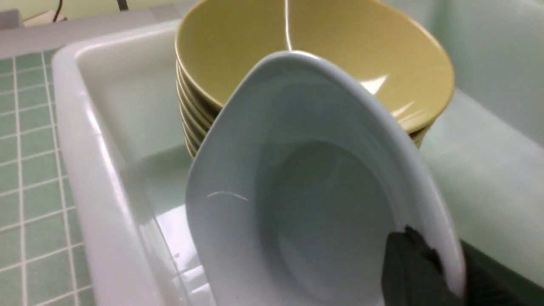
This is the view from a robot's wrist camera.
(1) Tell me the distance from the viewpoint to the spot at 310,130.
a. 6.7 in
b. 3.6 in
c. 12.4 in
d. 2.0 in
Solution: a
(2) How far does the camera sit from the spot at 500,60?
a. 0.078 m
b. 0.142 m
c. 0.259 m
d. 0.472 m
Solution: d
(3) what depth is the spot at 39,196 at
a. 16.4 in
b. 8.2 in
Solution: a
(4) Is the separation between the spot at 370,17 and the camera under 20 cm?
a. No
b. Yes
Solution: a
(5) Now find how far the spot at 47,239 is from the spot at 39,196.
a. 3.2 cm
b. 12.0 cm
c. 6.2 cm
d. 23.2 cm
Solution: c
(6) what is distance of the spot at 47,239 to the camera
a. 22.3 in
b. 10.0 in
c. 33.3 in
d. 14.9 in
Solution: d
